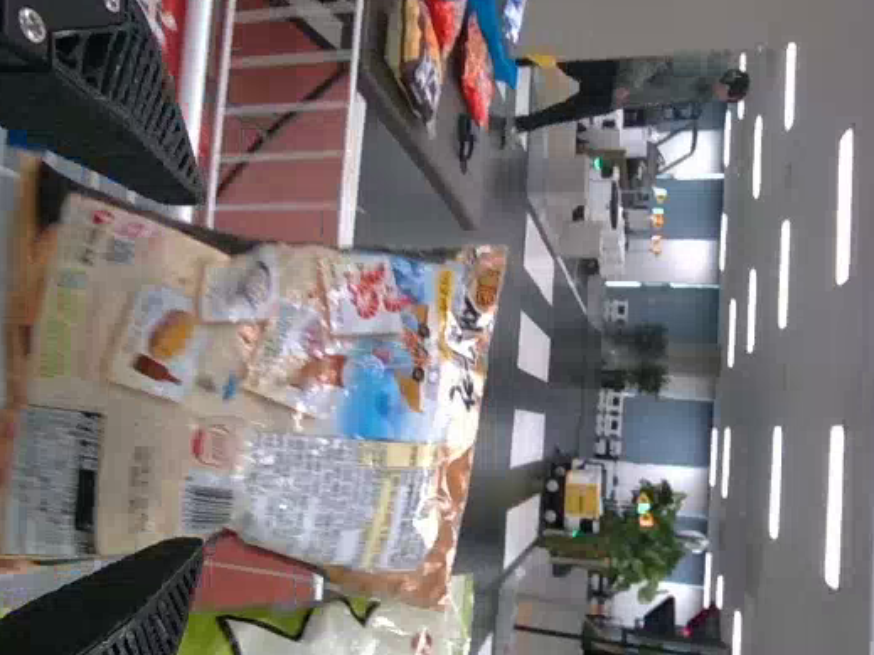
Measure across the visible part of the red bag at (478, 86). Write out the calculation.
True size ≈ 20.3 cm
Opposite edges: (478, 26), (478, 123)
Apparent size = 123 − 26 = 97 px
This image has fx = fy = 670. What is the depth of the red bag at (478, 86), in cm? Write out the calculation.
Distance from the camera = focal length × true size / apparent size = 670 × 20.3 / 97 = 140.2 cm
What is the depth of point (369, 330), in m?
0.273
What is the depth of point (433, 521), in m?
0.293
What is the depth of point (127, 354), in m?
0.249
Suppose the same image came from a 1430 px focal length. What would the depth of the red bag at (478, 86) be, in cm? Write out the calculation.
Distance from the camera = focal length × true size / apparent size = 1430 × 20.3 / 97 = 299.3 cm
